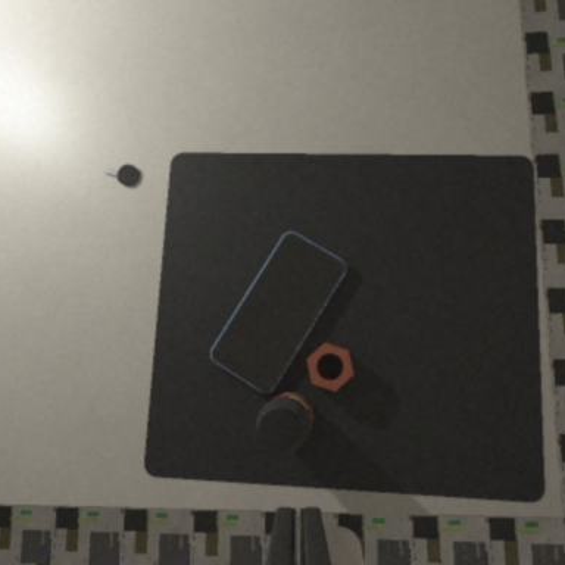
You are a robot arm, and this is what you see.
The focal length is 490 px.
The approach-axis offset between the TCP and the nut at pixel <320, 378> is 0.301 meters.
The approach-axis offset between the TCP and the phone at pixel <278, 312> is 0.339 meters.
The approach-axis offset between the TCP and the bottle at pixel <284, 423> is 0.210 meters.
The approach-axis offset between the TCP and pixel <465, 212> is 0.373 meters.
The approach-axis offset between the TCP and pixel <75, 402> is 0.326 meters.
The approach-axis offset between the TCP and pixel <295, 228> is 0.379 meters.
